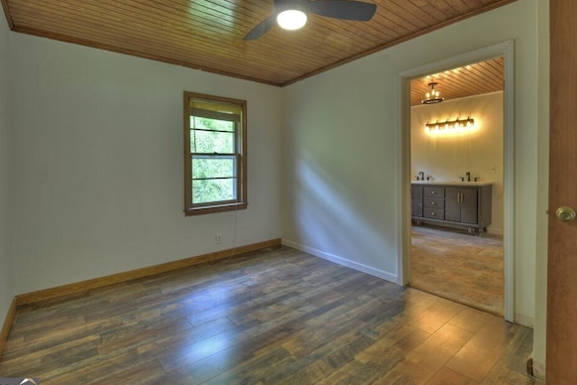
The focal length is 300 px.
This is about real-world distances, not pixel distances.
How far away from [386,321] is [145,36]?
337cm

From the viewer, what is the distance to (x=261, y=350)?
2.06 meters

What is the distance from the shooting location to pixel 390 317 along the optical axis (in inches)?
97.3

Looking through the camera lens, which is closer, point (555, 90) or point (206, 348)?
point (555, 90)

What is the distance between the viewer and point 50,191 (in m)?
2.91

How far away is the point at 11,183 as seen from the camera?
8.82ft

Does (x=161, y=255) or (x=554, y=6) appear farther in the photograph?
(x=161, y=255)

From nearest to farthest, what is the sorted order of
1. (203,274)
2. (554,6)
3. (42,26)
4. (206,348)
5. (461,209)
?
(554,6) → (206,348) → (42,26) → (203,274) → (461,209)

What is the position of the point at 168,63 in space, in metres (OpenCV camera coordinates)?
(-1.42, -1.53, 3.54)

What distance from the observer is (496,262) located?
3.77m

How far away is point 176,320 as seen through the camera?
97.7 inches

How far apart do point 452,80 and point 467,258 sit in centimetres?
260

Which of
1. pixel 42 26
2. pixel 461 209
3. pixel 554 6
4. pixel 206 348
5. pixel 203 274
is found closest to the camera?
pixel 554 6

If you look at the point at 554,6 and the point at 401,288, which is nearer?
the point at 554,6

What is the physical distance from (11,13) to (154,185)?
1.88m

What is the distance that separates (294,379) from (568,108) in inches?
80.3

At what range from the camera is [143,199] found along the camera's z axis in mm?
3473

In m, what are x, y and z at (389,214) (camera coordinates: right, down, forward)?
(1.08, 0.24, 3.19)

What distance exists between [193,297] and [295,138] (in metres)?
2.55

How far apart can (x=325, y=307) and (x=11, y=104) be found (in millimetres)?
3296

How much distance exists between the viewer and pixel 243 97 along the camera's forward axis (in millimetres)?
4220

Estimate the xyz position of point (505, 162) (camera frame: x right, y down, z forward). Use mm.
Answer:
(1707, -238, 2320)

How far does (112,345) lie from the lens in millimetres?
2156
